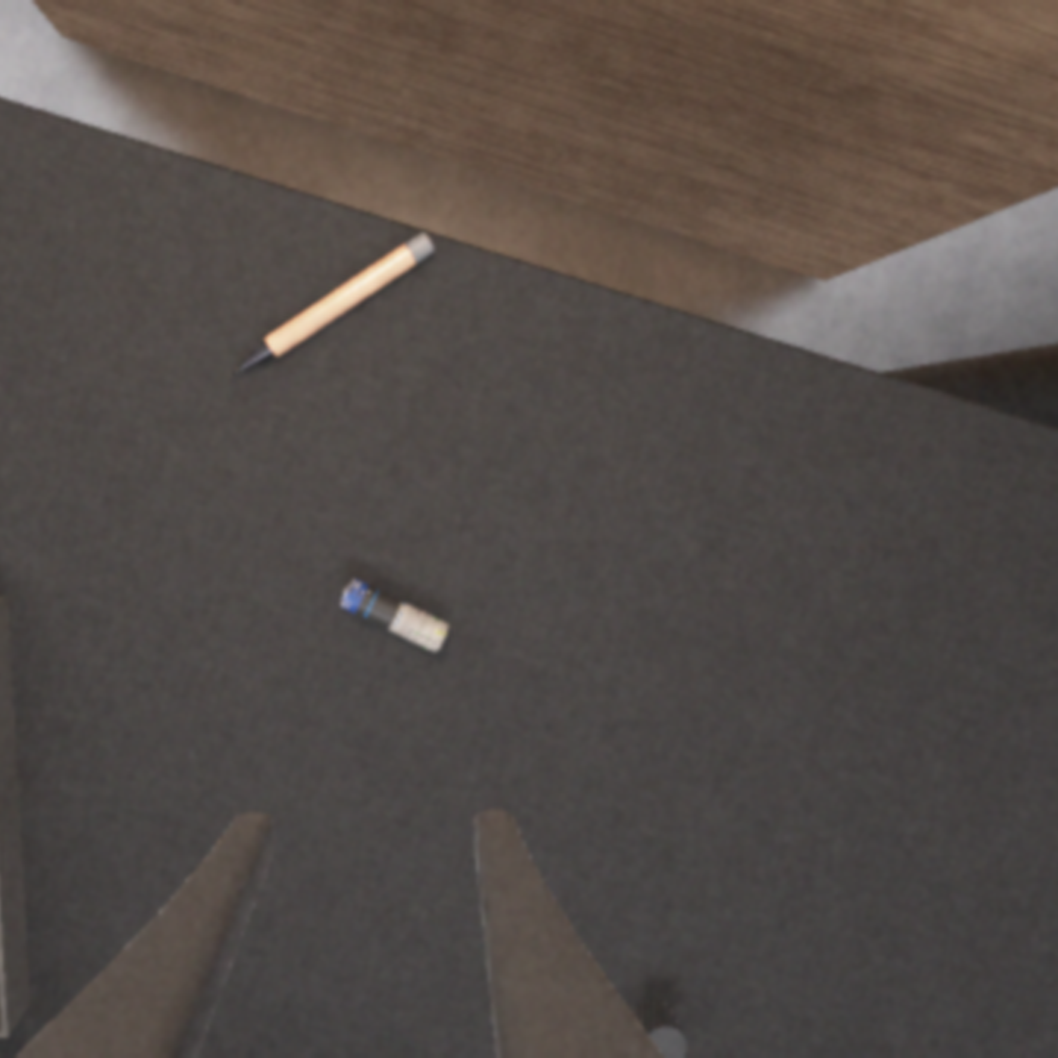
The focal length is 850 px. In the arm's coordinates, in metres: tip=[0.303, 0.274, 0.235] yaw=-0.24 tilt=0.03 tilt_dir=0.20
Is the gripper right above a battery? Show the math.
Battery: at (395, 615)
Spot straight below the gripper: (395, 581)
Offset right in the image ≈ 0.000 m
Offset up in the image ≈ -0.013 m
Image right, in the arm's axes = (cos(yaw), sin(yaw)) = (cos(-0.24), sin(-0.24)) = (0.971, -0.238)
Image up, in the arm's axes = (-sin(yaw), cos(yaw)) = (0.238, 0.971)
Move = offset right × image right + offset up × image up = 0.000 × (0.971, -0.238) + (-0.013) × (0.238, 0.971) = (-0.003, -0.013) m
New position = tip + move = (0.303, 0.274) + (-0.003, -0.013) = (0.300, 0.261) m
Length of the move = √((-0.003)² + (-0.013)²) = 0.013 m
Lined up (within 0.02 m)? 0.013 < 0.02, so yes
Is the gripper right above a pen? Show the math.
Pen: at (339, 301)
Spot straight below the gripper: (395, 581)
Offset right in the image ≈ -0.023 m
Offset up in the image ≈ 0.130 m
Image right, in the arm's axes = (cos(yaw), sin(yaw)) = (cos(-0.24), sin(-0.24)) = (0.971, -0.238)
Image up, in the arm's axes = (-sin(yaw), cos(yaw)) = (0.238, 0.971)
Move = offset right × image right + offset up × image up = -0.023 × (0.971, -0.238) + 0.130 × (0.238, 0.971) = (0.009, 0.132) m
New position = tip + move = (0.303, 0.274) + (0.009, 0.132) = (0.312, 0.406) m
Length of the move = √(0.009² + 0.132²) = 0.132 m
Lined up (within 0.02 m)? 0.132 ≥ 0.02, so no
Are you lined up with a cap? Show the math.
Cap: at (662, 1027)
Spot straight below the gripper: (395, 581)
Offset right in the image ≈ 0.126 m
Offset up in the image ≈ -0.216 m
Image right, in the arm's axes = (cos(yaw), sin(yaw)) = (cos(-0.24), sin(-0.24)) = (0.971, -0.238)
Image up, in the arm's axes = (-sin(yaw), cos(yaw)) = (0.238, 0.971)
Move = offset right × image right + offset up × image up = 0.126 × (0.971, -0.238) + (-0.216) × (0.238, 0.971) = (0.071, -0.240) m
New position = tip + move = (0.303, 0.274) + (0.071, -0.240) = (0.374, 0.034) m
Length of the move = √(0.071² + (-0.240)²) = 0.250 m
Lined up (within 0.02 m)? 0.250 ≥ 0.02, so no
